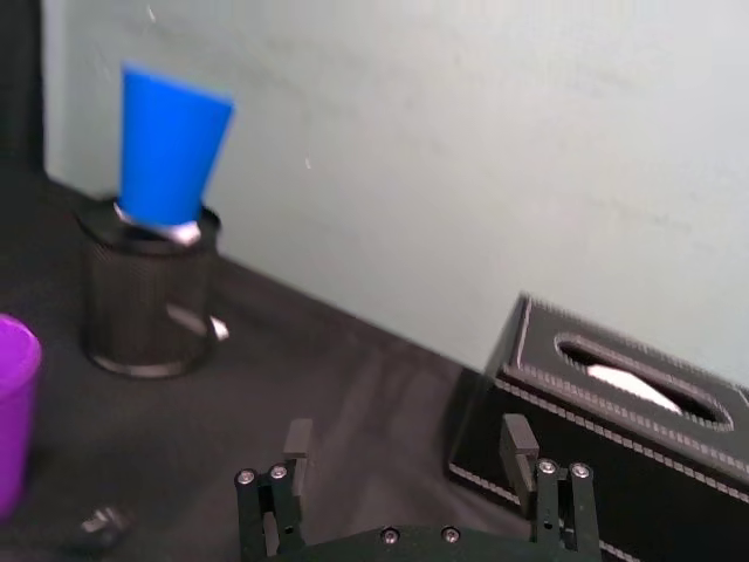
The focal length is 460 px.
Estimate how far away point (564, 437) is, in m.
0.269
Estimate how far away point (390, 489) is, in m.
0.283
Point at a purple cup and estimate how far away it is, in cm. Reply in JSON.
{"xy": [19, 344], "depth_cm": 20.1}
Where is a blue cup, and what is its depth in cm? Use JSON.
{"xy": [176, 122], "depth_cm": 25.0}
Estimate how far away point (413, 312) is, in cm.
76.9
